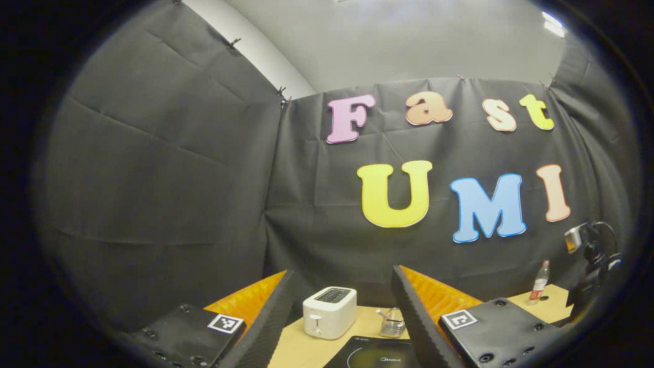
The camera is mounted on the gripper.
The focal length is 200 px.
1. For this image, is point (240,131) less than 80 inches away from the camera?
Yes
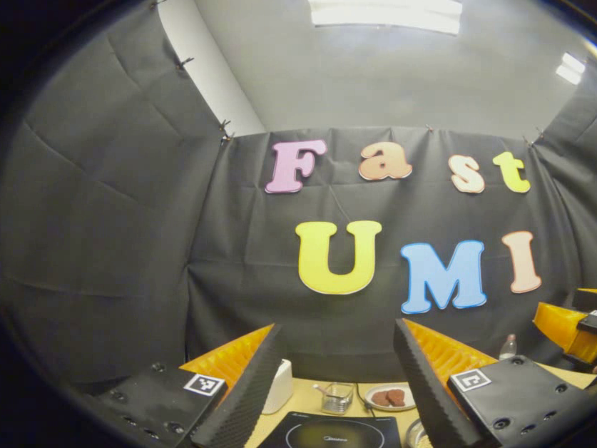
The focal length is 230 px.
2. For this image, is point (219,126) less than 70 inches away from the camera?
Yes
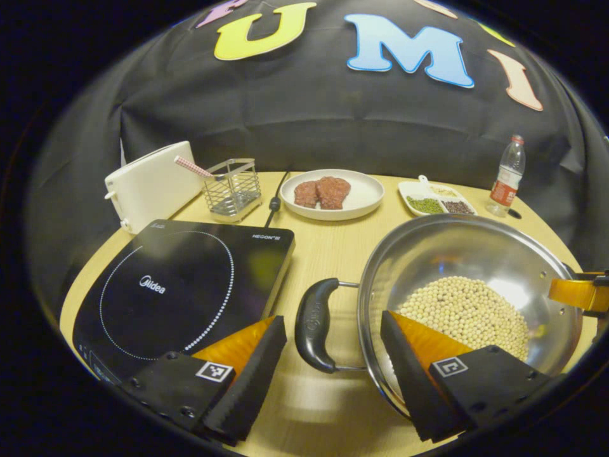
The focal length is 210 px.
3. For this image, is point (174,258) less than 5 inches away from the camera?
No
